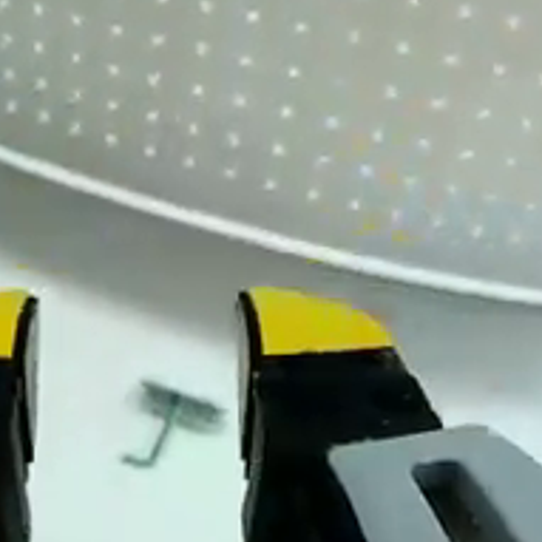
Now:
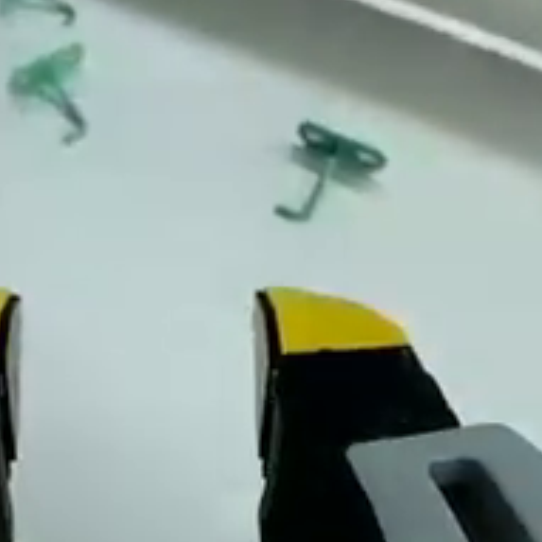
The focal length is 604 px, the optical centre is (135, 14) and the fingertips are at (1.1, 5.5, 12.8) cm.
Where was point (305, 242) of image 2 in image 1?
[149, 487]
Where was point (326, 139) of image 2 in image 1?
[166, 391]
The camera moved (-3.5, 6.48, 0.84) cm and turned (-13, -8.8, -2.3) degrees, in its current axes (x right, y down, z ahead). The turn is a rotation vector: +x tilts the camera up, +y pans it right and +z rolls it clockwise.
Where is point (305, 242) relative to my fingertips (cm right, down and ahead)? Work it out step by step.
Same point in image 1: (149, 487)
Lens distortion: too large to triangulate
Estimated depth ≈ 23.1 cm
Right of the camera ≈ 7.0 cm
Down from the camera ≈ 9.5 cm
Offset = (right, down, depth) - fingertips = (7.0, 9.5, 23.1) - (1.1, 5.5, 12.8) = (5.9, 4.0, 10.3) cm
Between the fingers? no
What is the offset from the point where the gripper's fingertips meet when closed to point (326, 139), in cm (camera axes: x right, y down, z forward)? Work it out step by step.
Same point in image 1: (166, 391)
Lens distortion: too large to triangulate
Estimated depth ≈ 25.7 cm
Right of the camera ≈ 8.5 cm
Down from the camera ≈ 5.6 cm
Offset = (right, down, depth) - fingertips = (8.5, 5.6, 25.7) - (1.1, 5.5, 12.8) = (7.4, 0.1, 12.9) cm
Between the fingers? no
